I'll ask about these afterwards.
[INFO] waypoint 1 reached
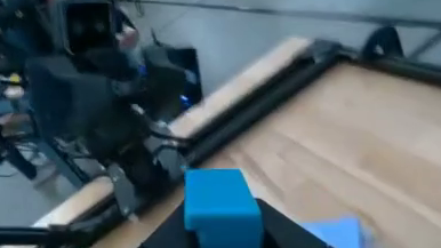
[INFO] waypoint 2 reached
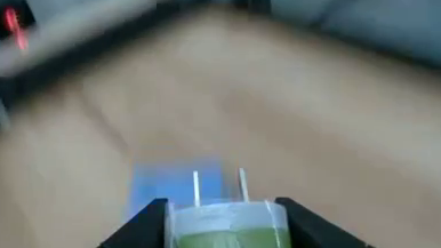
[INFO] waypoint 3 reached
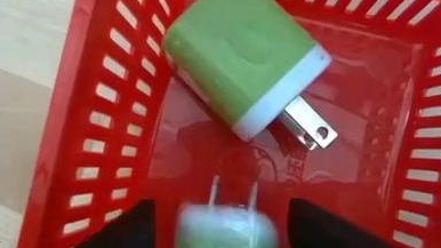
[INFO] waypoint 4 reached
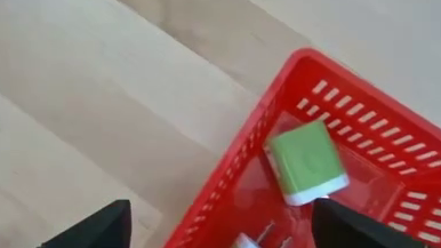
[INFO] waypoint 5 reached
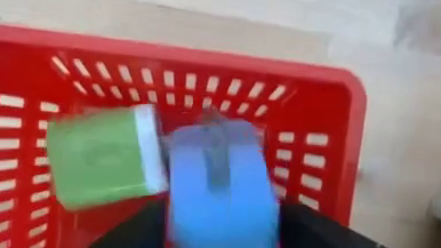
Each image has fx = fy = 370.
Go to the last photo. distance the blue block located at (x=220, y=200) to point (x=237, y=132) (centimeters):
2.5
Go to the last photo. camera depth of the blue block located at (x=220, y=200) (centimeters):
10.2
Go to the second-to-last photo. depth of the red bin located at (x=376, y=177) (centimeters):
22.8
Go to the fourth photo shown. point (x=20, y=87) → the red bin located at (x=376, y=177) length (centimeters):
22.8
